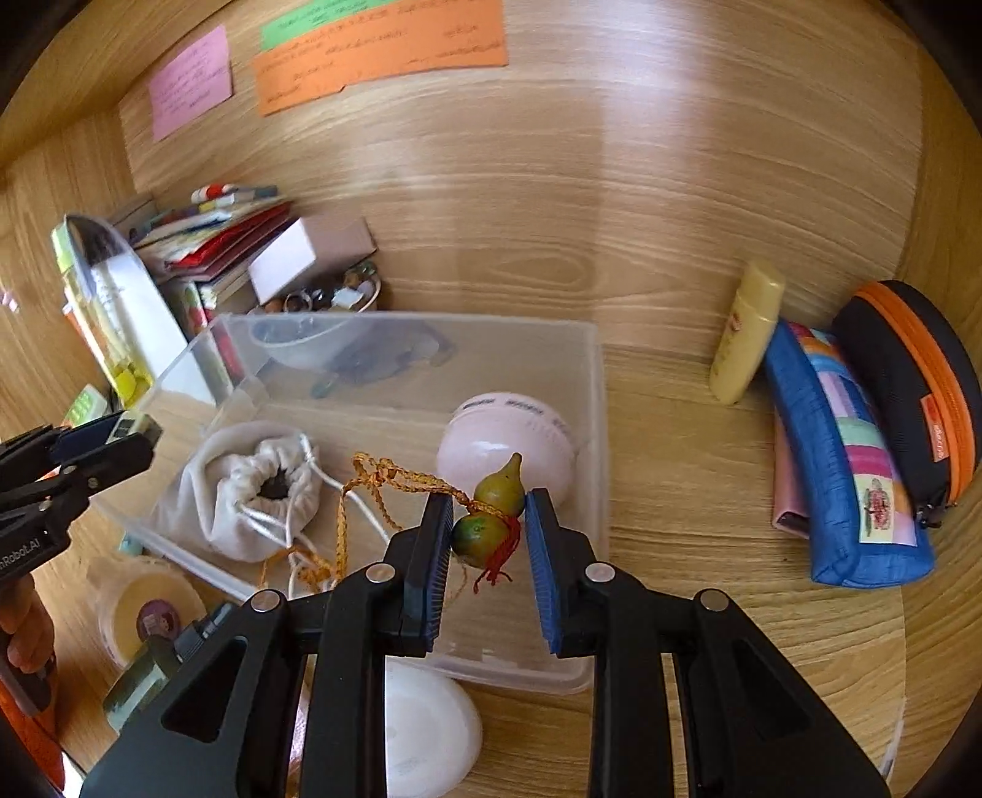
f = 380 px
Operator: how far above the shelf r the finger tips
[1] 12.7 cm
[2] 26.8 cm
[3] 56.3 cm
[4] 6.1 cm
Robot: 4
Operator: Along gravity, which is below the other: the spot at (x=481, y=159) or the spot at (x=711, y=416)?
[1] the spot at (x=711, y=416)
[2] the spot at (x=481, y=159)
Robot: 1
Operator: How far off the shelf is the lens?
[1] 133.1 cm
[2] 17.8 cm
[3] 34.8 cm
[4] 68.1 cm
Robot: 2
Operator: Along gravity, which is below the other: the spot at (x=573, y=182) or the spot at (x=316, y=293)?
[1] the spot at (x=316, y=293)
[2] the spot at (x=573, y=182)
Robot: 1
